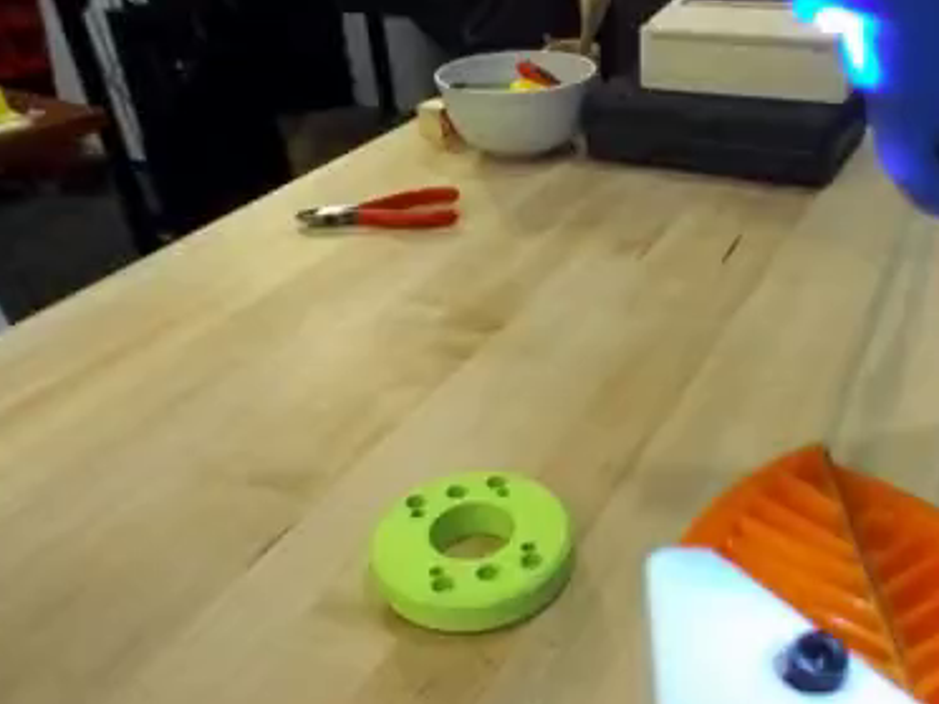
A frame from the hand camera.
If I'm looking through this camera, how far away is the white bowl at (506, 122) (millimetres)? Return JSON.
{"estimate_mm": 833}
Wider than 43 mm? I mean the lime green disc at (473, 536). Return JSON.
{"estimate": true}
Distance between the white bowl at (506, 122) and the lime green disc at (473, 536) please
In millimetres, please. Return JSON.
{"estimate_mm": 525}
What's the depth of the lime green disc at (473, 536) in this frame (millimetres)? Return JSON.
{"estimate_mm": 426}
